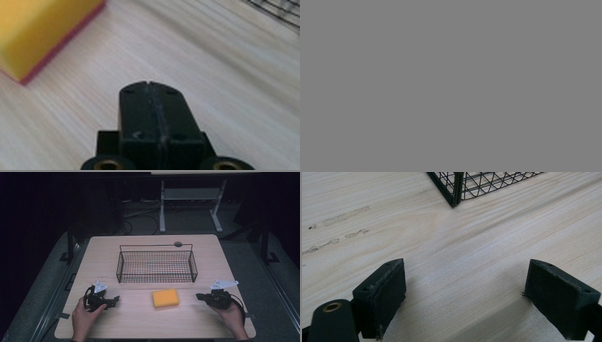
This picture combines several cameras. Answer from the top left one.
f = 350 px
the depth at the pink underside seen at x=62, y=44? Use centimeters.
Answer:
Around 18.1 cm.
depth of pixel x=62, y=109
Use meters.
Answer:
It's roughly 0.164 m from the lens.
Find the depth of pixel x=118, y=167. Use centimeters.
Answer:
About 7.0 cm from the camera.
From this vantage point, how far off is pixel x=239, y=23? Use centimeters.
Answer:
Roughly 18.5 cm.
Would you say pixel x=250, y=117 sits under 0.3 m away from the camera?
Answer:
yes
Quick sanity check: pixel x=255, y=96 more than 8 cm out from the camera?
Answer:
yes
